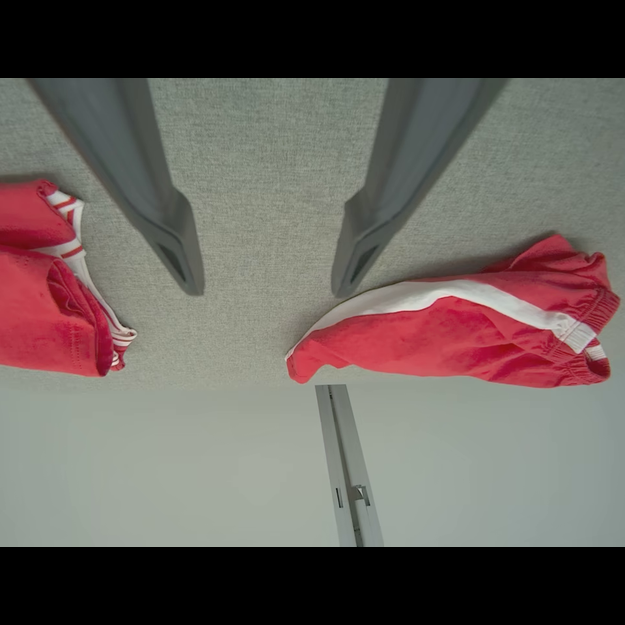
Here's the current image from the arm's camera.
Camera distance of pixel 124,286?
The distance from the camera to pixel 124,286 is 23.3 centimeters.
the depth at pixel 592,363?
The camera sees pixel 592,363 at a depth of 36.7 centimeters.
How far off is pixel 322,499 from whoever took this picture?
The estimated depth of pixel 322,499 from the camera is 64.1 centimeters.
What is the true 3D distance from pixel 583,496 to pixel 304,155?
Going straight from pixel 583,496 to pixel 304,155 covers 93.4 centimeters.
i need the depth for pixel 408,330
The camera is separated from pixel 408,330 by 26.1 centimeters.
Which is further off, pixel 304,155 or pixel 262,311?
Ranking pixel 304,155 and pixel 262,311 by depth, the farther comes out as pixel 262,311.
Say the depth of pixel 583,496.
As far as I can tell, pixel 583,496 is 72.0 centimeters from the camera.
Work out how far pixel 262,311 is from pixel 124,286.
The direct distance between pixel 262,311 and pixel 124,286 works out to 11.1 centimeters.
